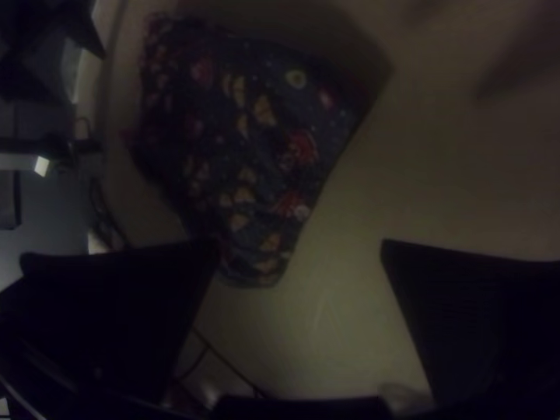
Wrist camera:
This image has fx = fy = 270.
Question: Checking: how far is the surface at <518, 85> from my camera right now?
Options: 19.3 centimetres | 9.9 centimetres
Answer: 9.9 centimetres

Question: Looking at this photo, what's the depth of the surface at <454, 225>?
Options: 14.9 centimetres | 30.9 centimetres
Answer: 14.9 centimetres

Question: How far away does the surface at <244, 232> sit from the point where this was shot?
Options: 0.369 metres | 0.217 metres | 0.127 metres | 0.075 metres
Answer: 0.217 metres

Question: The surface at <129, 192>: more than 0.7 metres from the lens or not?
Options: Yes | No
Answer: No

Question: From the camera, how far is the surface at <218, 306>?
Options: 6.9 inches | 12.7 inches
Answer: 12.7 inches

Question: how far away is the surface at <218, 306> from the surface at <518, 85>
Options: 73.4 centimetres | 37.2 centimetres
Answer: 37.2 centimetres

